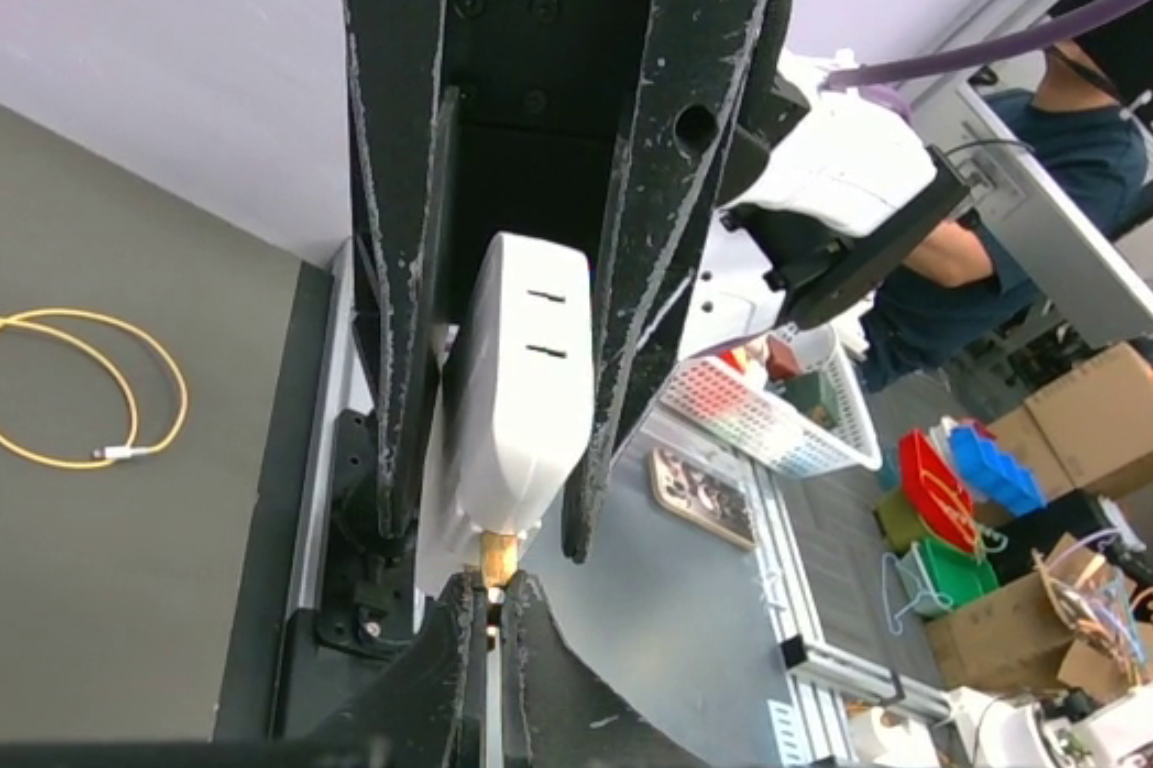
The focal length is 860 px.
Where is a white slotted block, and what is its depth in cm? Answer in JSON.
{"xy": [515, 384], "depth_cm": 13.8}
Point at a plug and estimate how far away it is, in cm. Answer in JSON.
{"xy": [493, 551], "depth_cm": 14.8}
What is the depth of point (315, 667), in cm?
53.0
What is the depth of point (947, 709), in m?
0.95
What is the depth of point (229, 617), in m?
0.52
